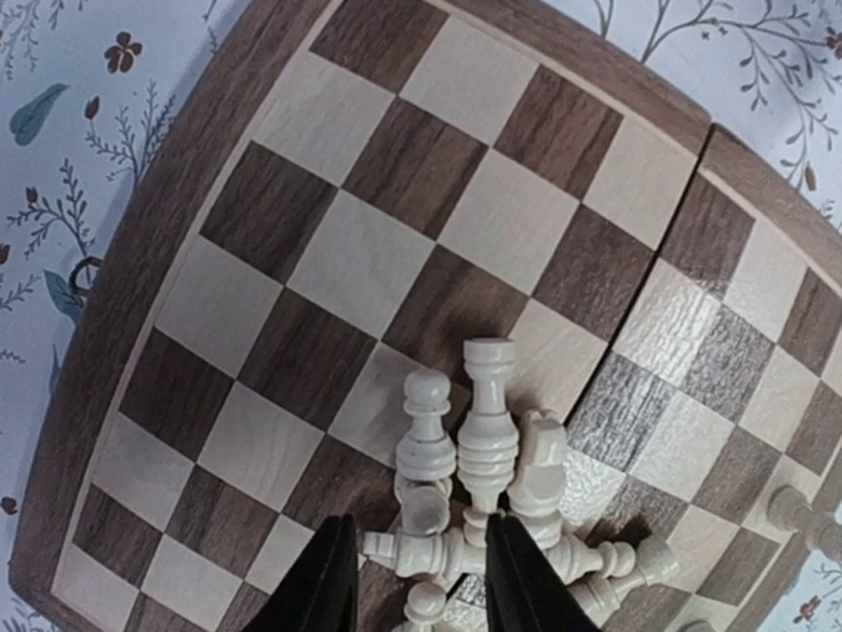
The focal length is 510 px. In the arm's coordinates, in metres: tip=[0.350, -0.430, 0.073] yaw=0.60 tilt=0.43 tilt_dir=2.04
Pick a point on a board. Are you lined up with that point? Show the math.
Board: pixel (321, 230)
Going straight down, the gripper lands at: (416, 480)
Gap right in the image ≈ -0.024 m
Gap up in the image ≈ 0.066 m
Image right, in the arm's axes = (cos(yaw), sin(yaw)) = (cos(0.60), sin(0.60)) = (0.825, 0.565)
Image up, in the arm's axes = (-sin(yaw), cos(yaw)) = (-0.565, 0.825)
Move = gap right × image right + gap up × image up = -0.024 × (0.825, 0.565) + 0.066 × (-0.565, 0.825) = (-0.057, 0.041) m
New position = tip + move = (0.350, -0.430) + (-0.057, 0.041) = (0.293, -0.389) m
Length of the move = √((-0.057)² + 0.041²) = 0.070 m
Lined up (within 0.02 m)? 0.070 ≥ 0.02, so no
